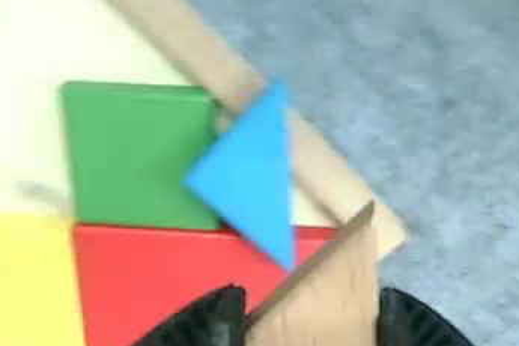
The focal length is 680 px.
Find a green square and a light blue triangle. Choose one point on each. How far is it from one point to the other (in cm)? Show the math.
Green square: at (137, 139), depth ≈ 16.2 cm
Light blue triangle: at (241, 179), depth ≈ 15.9 cm
Offset across the image ≈ 2.7 cm
Depth offset = 16.2 - 15.9 = 0.3 cm
Distance = √(offset across the image² + depth offset²) = √(2.7² + 0.3²) = 2.7 cm
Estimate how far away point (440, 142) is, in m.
0.173
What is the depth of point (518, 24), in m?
0.162
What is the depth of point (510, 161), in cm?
17.5
